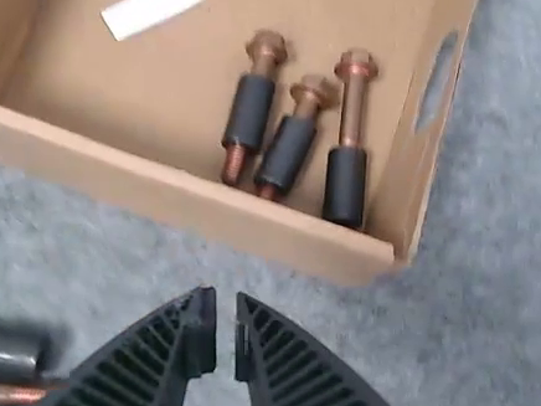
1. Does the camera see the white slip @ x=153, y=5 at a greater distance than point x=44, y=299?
yes
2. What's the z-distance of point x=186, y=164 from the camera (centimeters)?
25.9
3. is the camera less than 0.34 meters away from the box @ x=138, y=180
yes
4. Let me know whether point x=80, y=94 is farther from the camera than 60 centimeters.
no
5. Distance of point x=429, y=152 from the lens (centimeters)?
20.7
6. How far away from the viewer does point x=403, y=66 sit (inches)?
11.2
